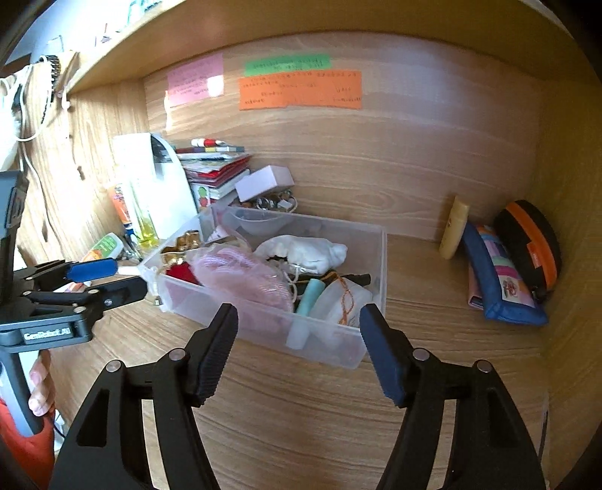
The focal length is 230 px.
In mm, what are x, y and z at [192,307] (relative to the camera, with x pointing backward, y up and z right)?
(-224, -60, -112)

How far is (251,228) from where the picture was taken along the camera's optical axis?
13.73 inches

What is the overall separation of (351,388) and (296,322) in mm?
90

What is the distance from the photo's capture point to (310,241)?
0.241m

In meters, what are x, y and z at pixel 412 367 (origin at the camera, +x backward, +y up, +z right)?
(-0.066, -0.040, 0.040)

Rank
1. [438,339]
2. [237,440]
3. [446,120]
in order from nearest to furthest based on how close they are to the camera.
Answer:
[237,440]
[438,339]
[446,120]

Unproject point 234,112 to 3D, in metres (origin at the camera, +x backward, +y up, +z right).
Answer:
(-0.348, 0.245, -0.112)

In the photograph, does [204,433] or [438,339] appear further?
[438,339]

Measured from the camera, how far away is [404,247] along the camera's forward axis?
1.170 feet

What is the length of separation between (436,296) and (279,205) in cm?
26.7

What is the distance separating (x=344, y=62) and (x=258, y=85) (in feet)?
0.473

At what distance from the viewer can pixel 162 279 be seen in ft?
0.676

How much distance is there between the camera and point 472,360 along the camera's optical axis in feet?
0.605

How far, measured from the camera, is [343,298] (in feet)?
0.646

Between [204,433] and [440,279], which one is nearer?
[204,433]

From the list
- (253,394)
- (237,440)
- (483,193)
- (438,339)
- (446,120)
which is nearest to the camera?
(237,440)

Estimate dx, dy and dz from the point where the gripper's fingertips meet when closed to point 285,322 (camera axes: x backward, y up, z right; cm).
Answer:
(-4.8, -2.0, -1.1)

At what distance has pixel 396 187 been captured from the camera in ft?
1.120

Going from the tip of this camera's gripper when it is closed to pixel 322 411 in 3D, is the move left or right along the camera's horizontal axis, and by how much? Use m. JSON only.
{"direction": "right", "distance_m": 0.020}

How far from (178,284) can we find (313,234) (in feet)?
0.589

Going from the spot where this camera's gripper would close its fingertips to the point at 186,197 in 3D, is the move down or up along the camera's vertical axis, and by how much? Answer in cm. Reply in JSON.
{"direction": "up", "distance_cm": 11.7}

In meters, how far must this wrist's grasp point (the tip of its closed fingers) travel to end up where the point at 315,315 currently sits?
0.072

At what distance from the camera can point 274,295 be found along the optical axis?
0.555 feet

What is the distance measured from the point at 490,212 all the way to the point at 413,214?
150 millimetres

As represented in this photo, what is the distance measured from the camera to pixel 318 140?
1.114 feet

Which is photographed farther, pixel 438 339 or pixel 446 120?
pixel 446 120

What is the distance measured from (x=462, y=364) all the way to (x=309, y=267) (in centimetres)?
20.4
